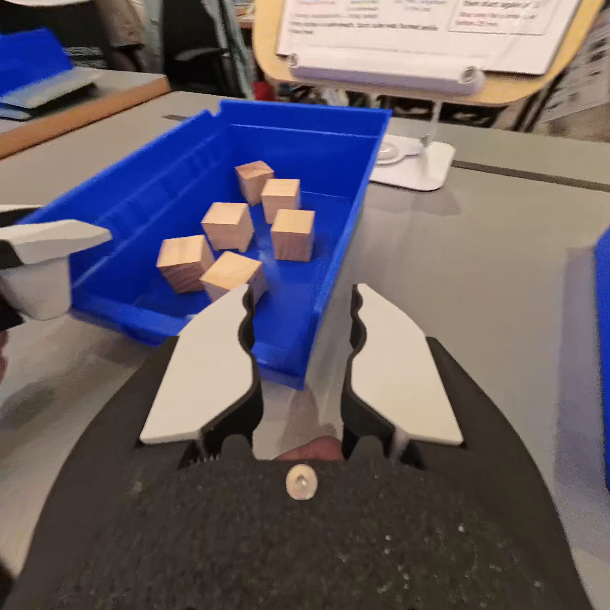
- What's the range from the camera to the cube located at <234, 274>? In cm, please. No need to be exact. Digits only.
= 22
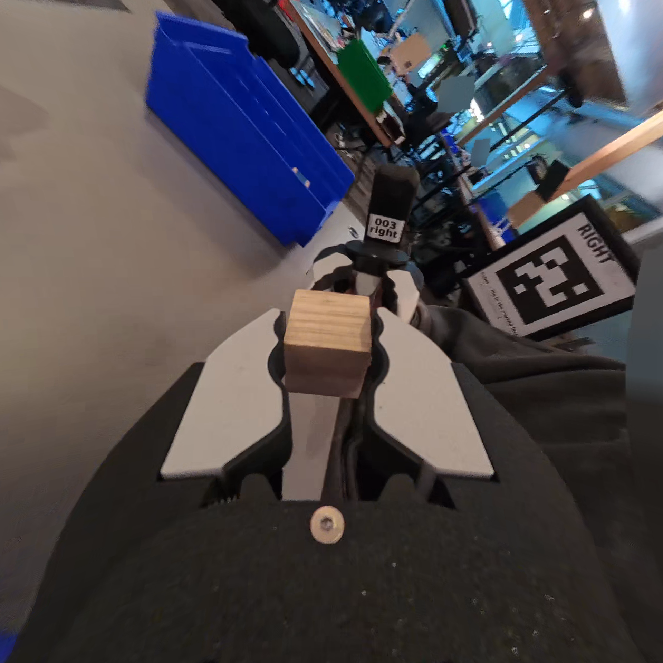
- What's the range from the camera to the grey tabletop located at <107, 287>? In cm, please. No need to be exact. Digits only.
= 25
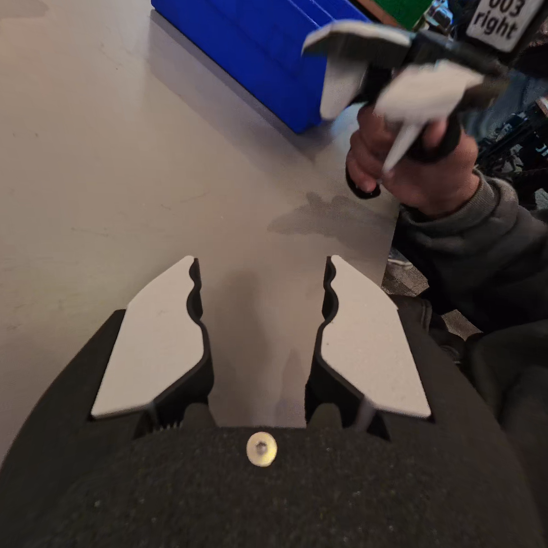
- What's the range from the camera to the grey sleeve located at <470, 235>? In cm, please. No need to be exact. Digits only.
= 30
